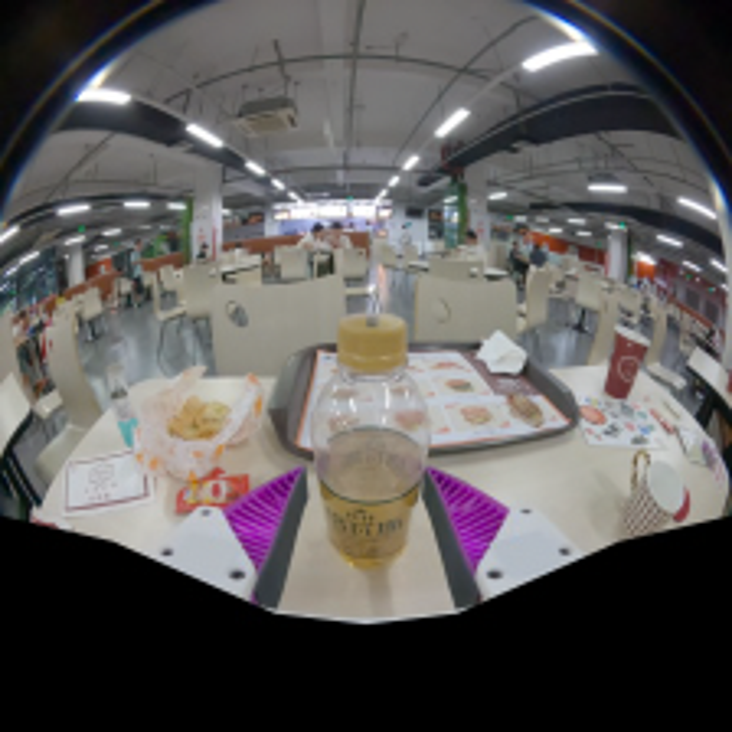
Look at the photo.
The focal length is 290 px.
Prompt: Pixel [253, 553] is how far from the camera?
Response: 7.3 cm, roughly.

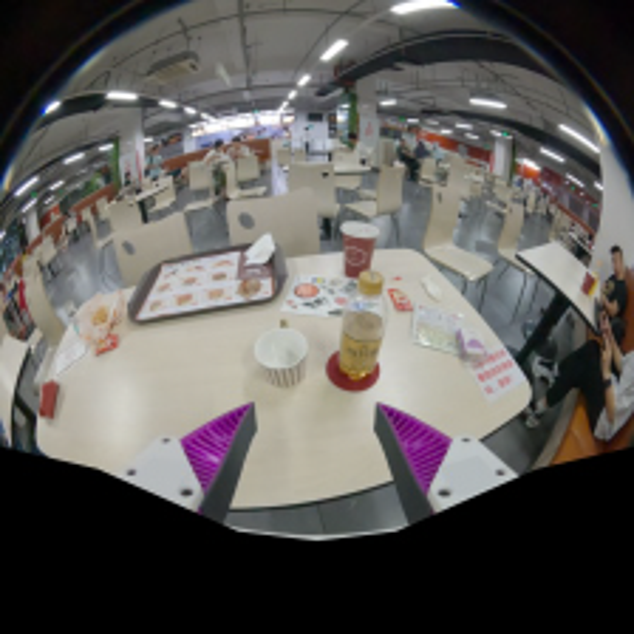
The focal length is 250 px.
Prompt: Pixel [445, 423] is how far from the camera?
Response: 31.7 cm, roughly.

